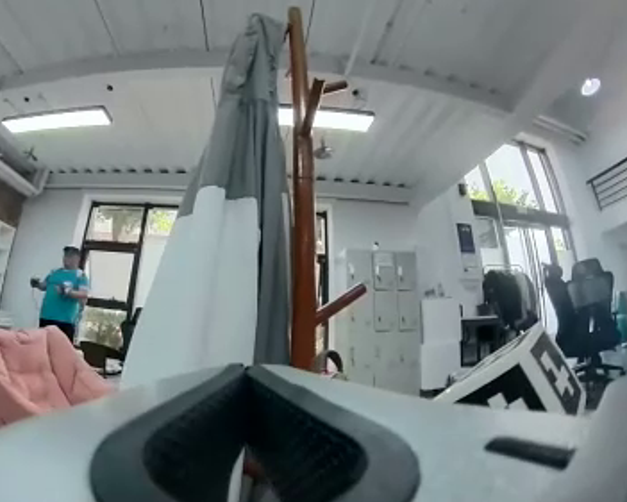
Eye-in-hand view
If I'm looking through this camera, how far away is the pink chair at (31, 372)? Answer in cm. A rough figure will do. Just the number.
81

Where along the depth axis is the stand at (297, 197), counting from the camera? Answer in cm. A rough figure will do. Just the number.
39

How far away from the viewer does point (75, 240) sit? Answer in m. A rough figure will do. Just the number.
2.94

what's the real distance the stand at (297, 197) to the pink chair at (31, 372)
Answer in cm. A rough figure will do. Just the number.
157

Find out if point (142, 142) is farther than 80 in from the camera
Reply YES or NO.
YES

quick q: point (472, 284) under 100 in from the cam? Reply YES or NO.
NO

